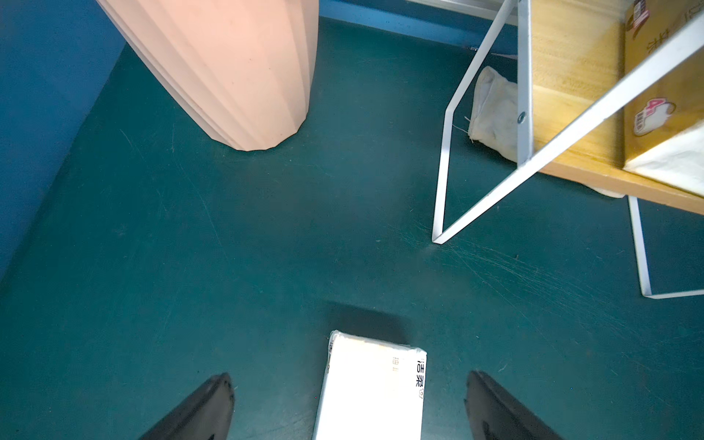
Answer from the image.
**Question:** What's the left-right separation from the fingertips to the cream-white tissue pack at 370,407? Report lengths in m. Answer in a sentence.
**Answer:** Centering the tool tip on the cream-white tissue pack at 370,407 calls for a sideways translation of 0.018 metres to the right.

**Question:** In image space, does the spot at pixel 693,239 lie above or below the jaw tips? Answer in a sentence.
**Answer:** In the camera image, the spot at pixel 693,239 is above the jaw tips.

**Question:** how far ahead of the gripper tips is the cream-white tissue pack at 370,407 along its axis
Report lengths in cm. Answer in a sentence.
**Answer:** The along-axis distance from the fingertips to the cream-white tissue pack at 370,407 works out to 6.0 centimetres.

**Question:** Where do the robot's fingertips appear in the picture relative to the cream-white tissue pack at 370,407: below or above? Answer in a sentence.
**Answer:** The robot's fingertips appear above the cream-white tissue pack at 370,407 in the picture.

